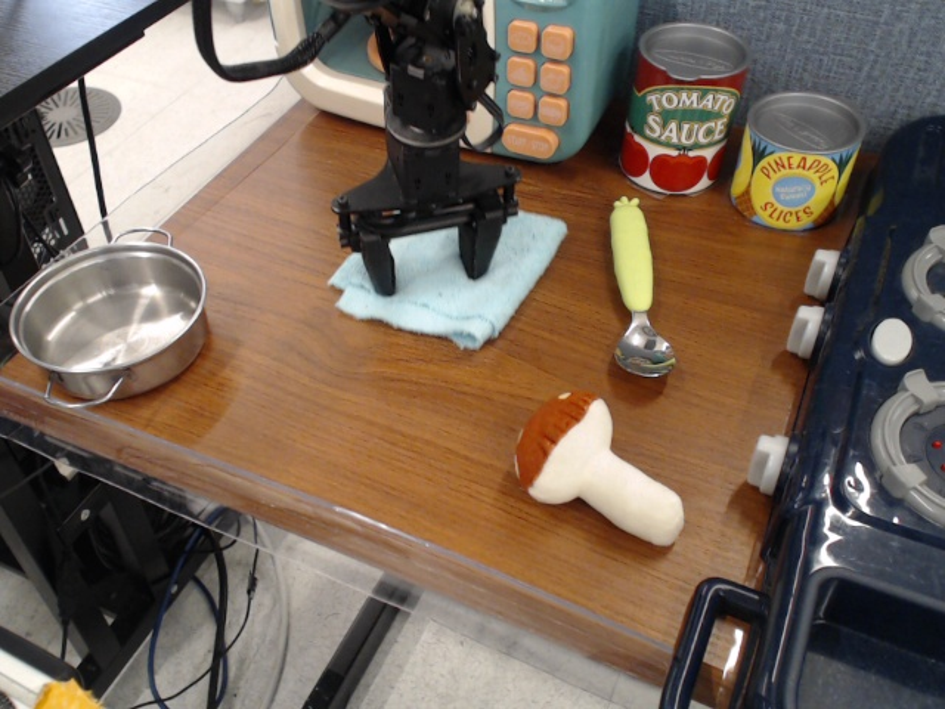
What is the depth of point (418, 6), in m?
0.355
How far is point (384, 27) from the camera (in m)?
0.376
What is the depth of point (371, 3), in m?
0.336
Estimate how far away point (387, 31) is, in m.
0.386
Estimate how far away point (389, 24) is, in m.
0.364
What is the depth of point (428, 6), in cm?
36.3
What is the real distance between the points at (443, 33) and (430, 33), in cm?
1.1
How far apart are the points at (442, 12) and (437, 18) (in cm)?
0.4
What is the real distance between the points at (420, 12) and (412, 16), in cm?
0.6
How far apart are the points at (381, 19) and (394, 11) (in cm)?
1.5
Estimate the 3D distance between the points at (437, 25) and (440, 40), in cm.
1.1
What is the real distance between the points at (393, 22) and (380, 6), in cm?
1.3
